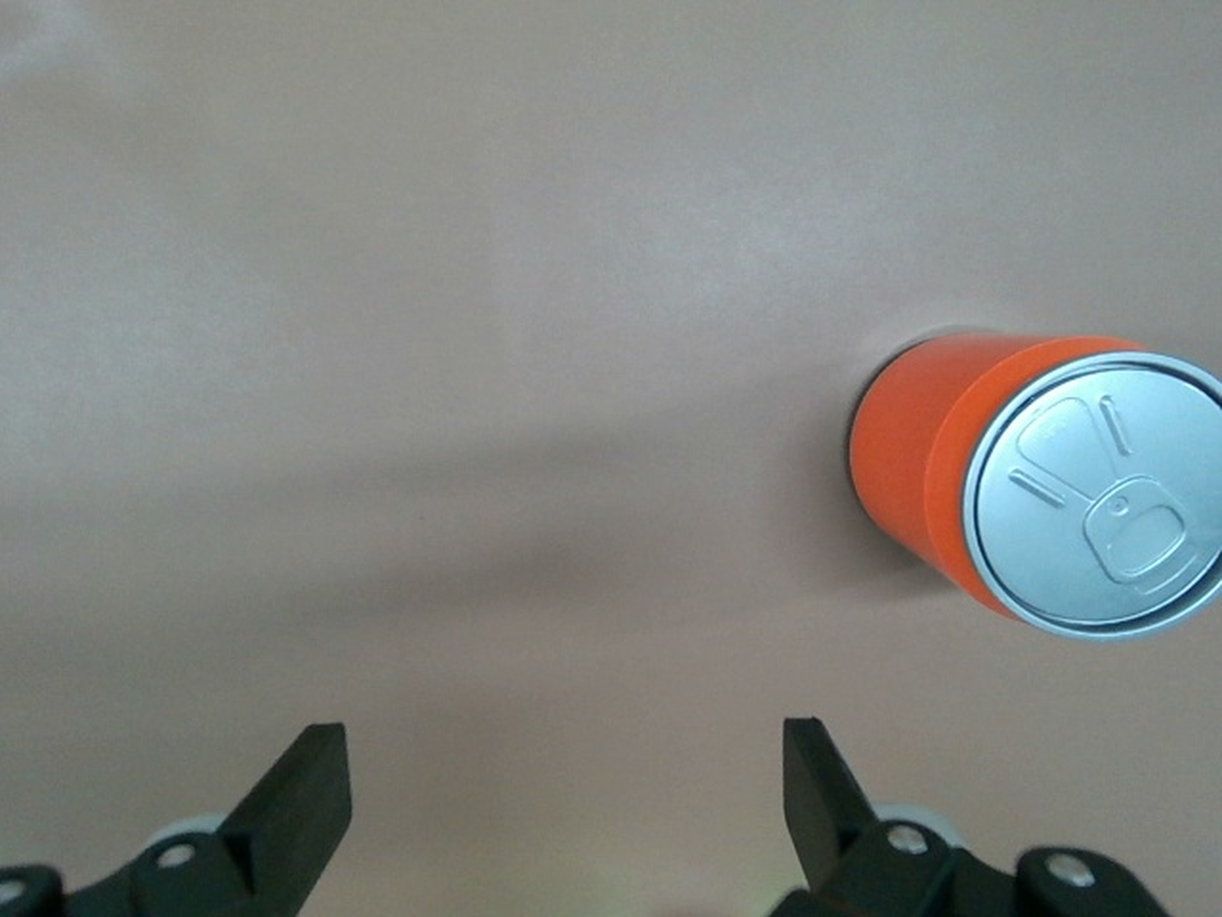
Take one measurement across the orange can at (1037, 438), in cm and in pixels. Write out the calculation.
Actual span ~ 16.6 cm
Edges: (1032, 621), (1041, 337)
Span in pixels = sqrt((1041 - 1032)**2 + (621 - 337)**2) = 284 px
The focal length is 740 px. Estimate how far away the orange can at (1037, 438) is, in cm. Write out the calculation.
Depth = focal length * actual span / span in pixels = 740 * 16.6 / 284 = 43.3 cm
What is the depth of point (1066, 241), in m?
0.575
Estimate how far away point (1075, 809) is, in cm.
65.7
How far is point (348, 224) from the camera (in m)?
0.595
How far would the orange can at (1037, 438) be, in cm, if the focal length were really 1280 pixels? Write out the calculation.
Depth = focal length * actual span / span in pixels = 1280 * 16.6 / 284 = 74.8 cm
